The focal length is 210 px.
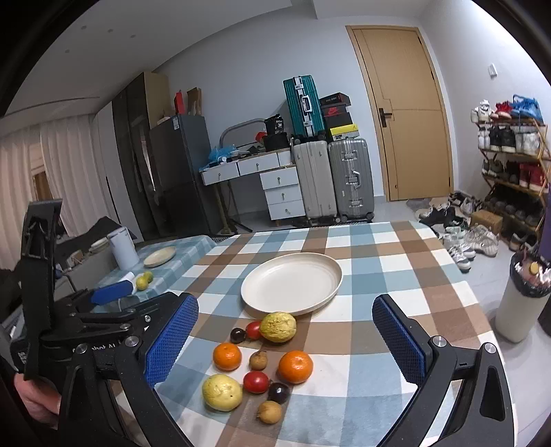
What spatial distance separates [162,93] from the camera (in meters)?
1.989

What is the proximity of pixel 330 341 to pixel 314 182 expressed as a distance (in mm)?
1713

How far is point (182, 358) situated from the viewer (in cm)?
27.9

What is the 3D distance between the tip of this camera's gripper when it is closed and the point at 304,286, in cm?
28.7

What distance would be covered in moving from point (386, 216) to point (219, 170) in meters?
1.705

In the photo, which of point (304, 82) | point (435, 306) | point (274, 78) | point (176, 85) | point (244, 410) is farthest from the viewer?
point (176, 85)

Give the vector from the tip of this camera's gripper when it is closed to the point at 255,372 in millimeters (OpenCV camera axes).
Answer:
(-38, 130, 92)

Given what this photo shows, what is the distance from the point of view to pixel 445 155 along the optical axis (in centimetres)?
183.3

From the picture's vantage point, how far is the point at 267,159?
186.3 cm

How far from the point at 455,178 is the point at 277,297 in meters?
2.701

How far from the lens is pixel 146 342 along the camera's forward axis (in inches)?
2.53

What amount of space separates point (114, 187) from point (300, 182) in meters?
2.857

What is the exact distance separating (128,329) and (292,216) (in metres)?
1.980

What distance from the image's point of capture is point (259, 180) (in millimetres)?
2409

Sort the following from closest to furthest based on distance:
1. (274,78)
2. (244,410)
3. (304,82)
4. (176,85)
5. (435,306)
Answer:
(244,410) < (435,306) < (304,82) < (274,78) < (176,85)

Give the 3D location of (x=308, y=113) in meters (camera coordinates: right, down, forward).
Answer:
(0.208, -1.107, 1.640)

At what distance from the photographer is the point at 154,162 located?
2132 mm

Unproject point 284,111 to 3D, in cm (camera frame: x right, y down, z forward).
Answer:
(-1.1, -141.2, 205.8)

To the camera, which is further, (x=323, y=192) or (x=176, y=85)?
(x=176, y=85)

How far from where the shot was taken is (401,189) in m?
2.164

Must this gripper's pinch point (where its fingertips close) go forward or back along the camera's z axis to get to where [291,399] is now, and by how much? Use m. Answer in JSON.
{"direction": "forward", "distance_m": 0.069}

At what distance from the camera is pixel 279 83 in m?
1.915

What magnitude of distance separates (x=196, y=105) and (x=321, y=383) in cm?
287.7

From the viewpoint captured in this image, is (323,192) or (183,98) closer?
(323,192)

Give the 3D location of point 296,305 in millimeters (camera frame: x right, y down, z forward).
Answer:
(19, 120, 360)

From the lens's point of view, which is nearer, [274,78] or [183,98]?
[274,78]

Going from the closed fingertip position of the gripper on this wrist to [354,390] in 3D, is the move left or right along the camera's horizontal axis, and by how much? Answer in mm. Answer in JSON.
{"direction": "right", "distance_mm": 81}
